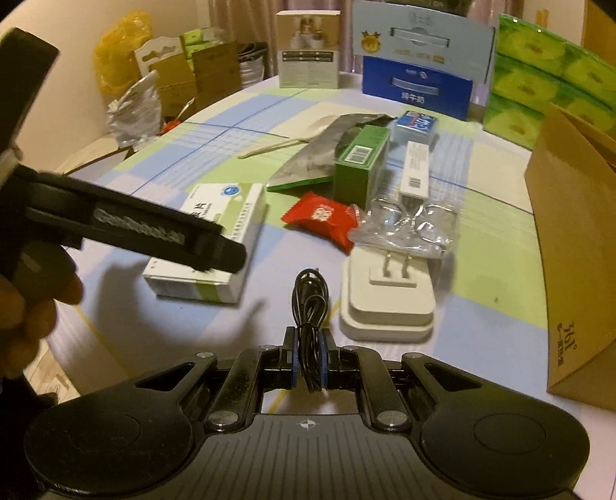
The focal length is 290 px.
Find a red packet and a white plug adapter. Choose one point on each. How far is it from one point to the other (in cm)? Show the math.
Red packet: pixel (322, 215), depth ~ 23.4 cm
White plug adapter: pixel (387, 300), depth ~ 16.8 cm
Difference in the image plane ~ 7.2 cm
Depth difference = 23.4 - 16.8 = 6.6 cm
Straight-line distance = sqrt(difference in the image plane**2 + depth difference**2) = sqrt(7.2**2 + 6.6**2) = 9.8 cm
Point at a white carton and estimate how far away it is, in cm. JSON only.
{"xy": [308, 50], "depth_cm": 47.4}
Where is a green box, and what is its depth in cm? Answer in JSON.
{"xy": [360, 165], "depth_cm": 22.3}
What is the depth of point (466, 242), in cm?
24.2
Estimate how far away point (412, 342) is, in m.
0.179
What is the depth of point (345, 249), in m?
0.230
